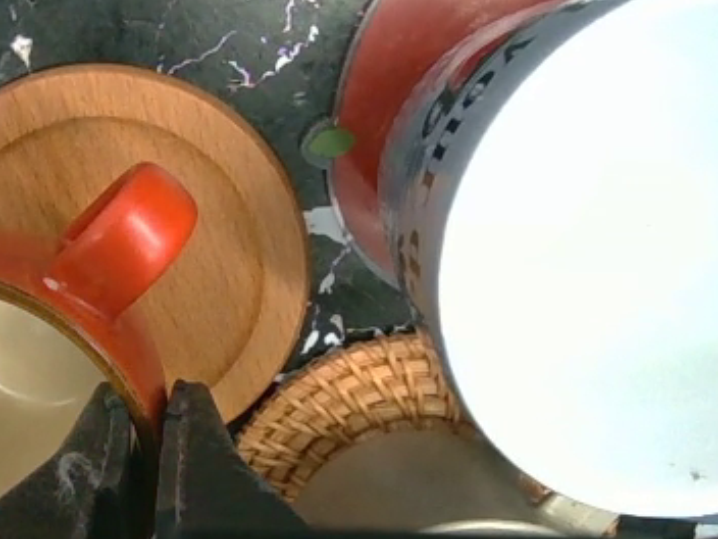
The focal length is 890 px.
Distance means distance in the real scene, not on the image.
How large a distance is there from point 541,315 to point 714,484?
3.6 cm

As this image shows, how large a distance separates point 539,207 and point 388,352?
10.0 centimetres

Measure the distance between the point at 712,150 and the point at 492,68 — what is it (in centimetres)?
2.8

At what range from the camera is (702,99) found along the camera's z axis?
111 millimetres

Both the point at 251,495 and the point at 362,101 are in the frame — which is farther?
the point at 362,101

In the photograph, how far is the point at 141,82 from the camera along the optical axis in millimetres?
176

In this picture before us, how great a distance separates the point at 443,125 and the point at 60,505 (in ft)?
0.22

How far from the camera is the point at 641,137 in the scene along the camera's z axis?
110 millimetres

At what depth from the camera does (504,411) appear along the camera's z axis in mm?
116

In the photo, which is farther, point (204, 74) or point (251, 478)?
point (204, 74)

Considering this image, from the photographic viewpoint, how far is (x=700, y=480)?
0.13 metres

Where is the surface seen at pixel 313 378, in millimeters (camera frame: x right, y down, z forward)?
(-11, 25, 203)

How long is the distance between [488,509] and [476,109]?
8.2 centimetres

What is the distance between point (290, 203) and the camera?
0.19m

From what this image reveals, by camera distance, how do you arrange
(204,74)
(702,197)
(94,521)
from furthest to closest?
(204,74) > (702,197) > (94,521)

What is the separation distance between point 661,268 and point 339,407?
0.10m

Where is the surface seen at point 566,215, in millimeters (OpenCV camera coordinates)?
(24, -6, 111)

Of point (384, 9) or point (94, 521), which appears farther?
point (384, 9)

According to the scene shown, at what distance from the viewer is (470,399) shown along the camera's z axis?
4.50 inches

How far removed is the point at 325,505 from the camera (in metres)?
0.19

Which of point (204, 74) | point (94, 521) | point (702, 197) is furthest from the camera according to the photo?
point (204, 74)

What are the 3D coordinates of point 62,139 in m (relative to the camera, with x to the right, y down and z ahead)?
(-0.062, -0.027, 0.178)

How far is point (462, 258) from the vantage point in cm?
10.9
